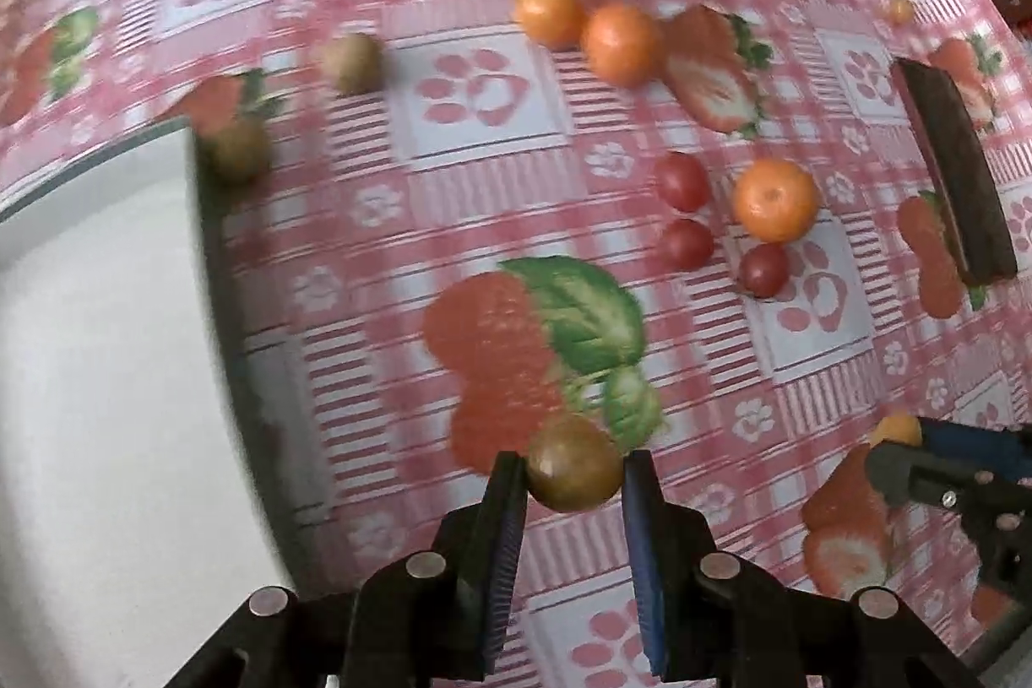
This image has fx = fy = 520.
the dark rectangular tray or the kiwi farther away: The dark rectangular tray.
spatial distance the kiwi at (235, 149) to the dark rectangular tray at (958, 176): 41.1cm.
the small olive-brown fruit grip opening: 2.3cm.
range to the small olive-brown fruit: 11.7cm.
